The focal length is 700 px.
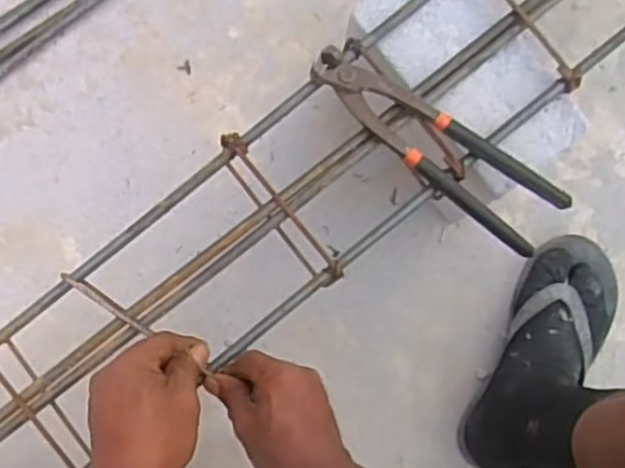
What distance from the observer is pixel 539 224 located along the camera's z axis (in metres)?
0.779

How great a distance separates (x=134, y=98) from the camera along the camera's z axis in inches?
29.17

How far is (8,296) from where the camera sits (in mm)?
696

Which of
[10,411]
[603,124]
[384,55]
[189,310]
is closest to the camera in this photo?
[10,411]

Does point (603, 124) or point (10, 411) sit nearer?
point (10, 411)

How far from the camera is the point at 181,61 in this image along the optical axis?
0.753m

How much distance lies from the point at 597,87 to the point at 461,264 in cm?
25.4

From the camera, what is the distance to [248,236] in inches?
21.75

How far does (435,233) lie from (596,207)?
0.185 m

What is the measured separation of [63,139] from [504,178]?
1.449 ft

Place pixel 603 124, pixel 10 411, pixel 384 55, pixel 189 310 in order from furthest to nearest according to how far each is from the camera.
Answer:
pixel 603 124 > pixel 189 310 > pixel 384 55 > pixel 10 411

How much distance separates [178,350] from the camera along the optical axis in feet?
1.495

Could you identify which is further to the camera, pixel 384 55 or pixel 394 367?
pixel 394 367

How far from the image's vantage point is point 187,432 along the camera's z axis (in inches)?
16.62

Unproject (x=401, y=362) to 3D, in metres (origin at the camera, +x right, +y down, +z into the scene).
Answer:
(0.092, 0.136, 0.726)

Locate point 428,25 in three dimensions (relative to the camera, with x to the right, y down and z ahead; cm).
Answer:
(9.4, -16.9, 60.4)

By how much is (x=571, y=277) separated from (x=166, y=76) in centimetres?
46.8

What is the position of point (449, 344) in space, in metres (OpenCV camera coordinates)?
(0.143, 0.118, 0.738)

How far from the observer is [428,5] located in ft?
2.002

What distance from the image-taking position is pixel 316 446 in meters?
0.472

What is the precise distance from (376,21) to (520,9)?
11.5cm

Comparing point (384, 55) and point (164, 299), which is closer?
point (164, 299)

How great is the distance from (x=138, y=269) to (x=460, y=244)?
1.107 ft
